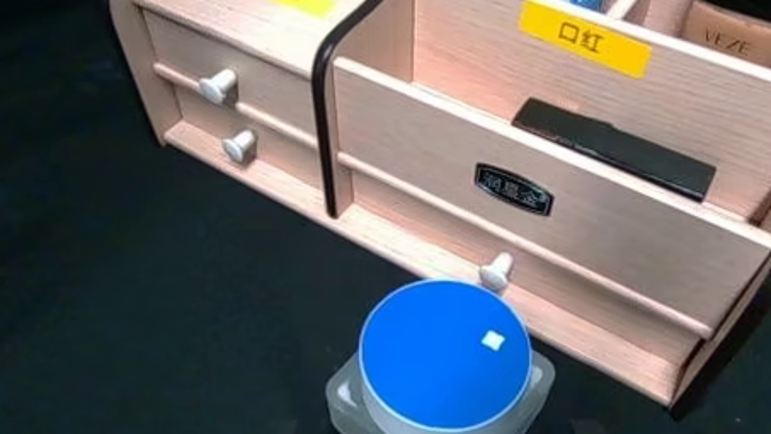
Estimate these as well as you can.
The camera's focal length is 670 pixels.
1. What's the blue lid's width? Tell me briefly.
The blue lid is approximately 5.2 cm in width.
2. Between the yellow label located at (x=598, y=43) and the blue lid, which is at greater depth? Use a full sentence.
Between the yellow label located at (x=598, y=43) and the blue lid, the one lying at greater depth is the yellow label.
